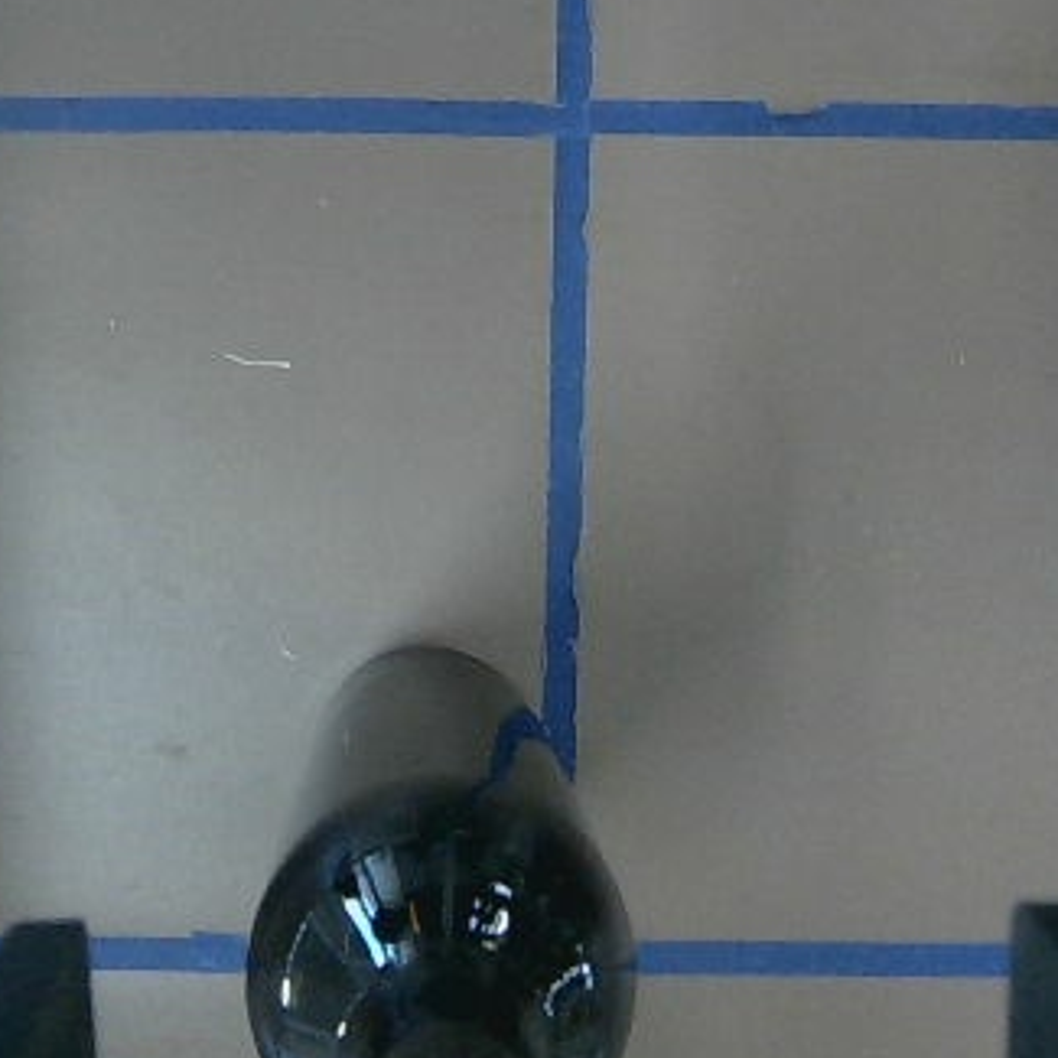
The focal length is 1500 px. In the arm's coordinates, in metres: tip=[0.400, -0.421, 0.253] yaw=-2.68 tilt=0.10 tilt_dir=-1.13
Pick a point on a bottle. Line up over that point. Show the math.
Bottle: pixel (444, 952)
Spot straight below the gripper: (473, 606)
Error right in the picture ≈ -0.010 m
Error up in the picture ≈ -0.035 m
Picture right, in the arm's axes = (cos(yaw), sin(yaw)) = (cos(-2.68), sin(-2.68)) = (-0.895, -0.445)
Picture up, in the arm's axes = (-sin(yaw), cos(yaw)) = (0.445, -0.895)
Move = error right × picture right + error up × picture up = -0.010 × (-0.895, -0.445) + (-0.035) × (0.445, -0.895) = (-0.007, 0.036) m
Goal = tip + move = (0.400, -0.421) + (-0.007, 0.036) = (0.393, -0.385) m
Length of the move = √((-0.007)² + 0.036²) = 0.037 m
Lined up to begin with (within 0.02 m)? 0.037 ≥ 0.02, so no
